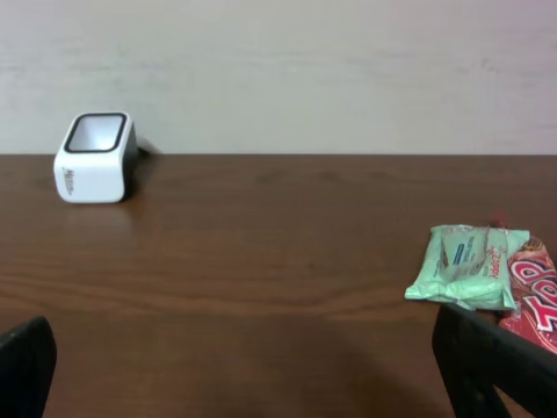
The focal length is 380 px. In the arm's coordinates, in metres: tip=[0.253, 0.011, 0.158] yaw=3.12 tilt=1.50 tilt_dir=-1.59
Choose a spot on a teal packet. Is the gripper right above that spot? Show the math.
Teal packet: pixel (464, 273)
Where the gripper would land: below the image
Offset right in the image ≈ 0.190 m
Offset up in the image ≈ 0.188 m
Image right, in the arm's axes = (cos(yaw), sin(yaw)) = (cos(3.12), sin(3.12)) = (-1.000, 0.022)
Image up, in the arm's axes = (-sin(yaw), cos(yaw)) = (-0.022, -1.000)
Move = offset right × image right + offset up × image up = 0.190 × (-1.000, 0.022) + 0.188 × (-0.022, -1.000) = (-0.194, -0.184) m
Target = tip + move = (0.253, 0.011) + (-0.194, -0.184) = (0.059, -0.173) m
Length of the move = √((-0.194)² + (-0.184)²) = 0.267 m
Lined up (within 0.02 m)? 0.267 ≥ 0.02, so no
